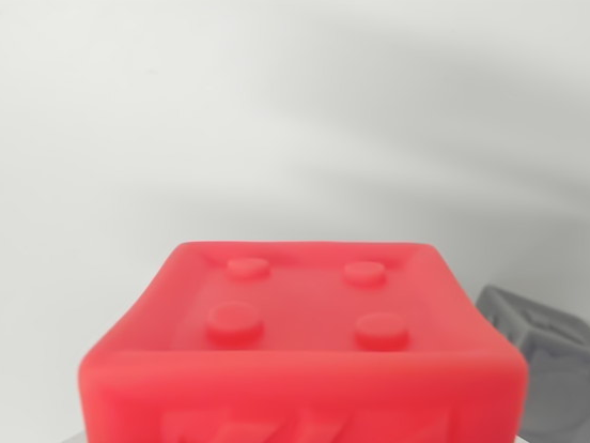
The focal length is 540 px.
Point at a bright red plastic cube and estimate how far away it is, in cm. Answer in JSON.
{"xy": [278, 377], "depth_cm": 6.8}
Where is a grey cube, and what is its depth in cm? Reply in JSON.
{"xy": [579, 377], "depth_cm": 23.8}
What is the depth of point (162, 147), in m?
0.26
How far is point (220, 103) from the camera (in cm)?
25.3
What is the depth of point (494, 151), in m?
0.26
